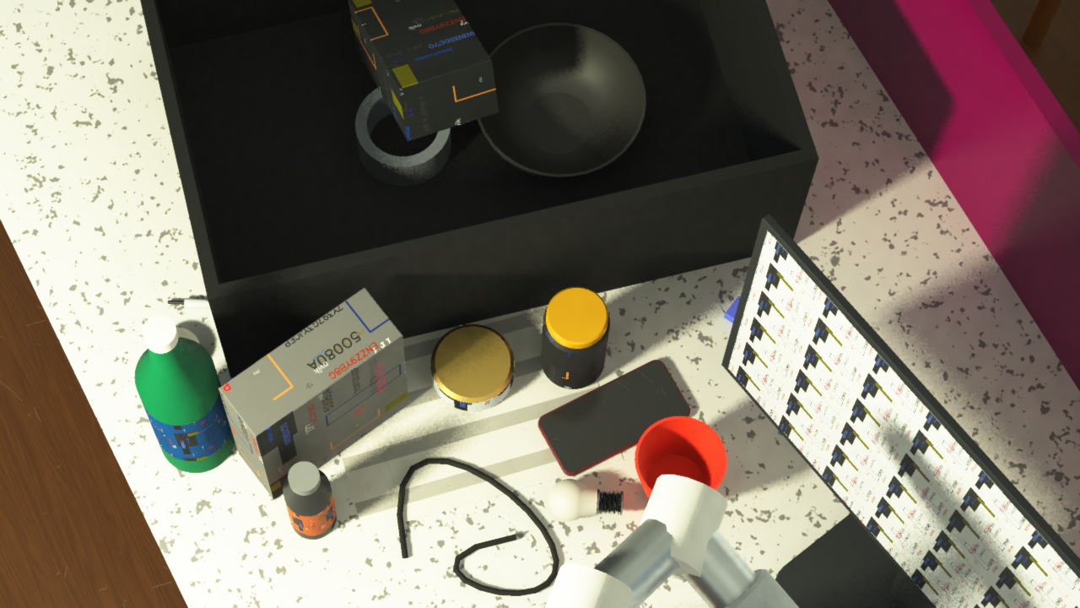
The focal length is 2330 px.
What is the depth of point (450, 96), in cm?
236.1
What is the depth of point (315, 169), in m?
2.466
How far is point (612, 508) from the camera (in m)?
2.311
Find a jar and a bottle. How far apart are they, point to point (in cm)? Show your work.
Jar: pixel (575, 338), depth ≈ 226.6 cm
Bottle: pixel (182, 399), depth ≈ 215.9 cm
Difference in the image plane ≈ 37.0 cm
Depth difference = 226.6 − 215.9 = 10.7 cm
Total distance = √(difference in the image plane² + depth difference²) = √(37.0² + 10.7²) = 38.5 cm
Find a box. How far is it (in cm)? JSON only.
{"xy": [317, 391], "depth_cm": 216.6}
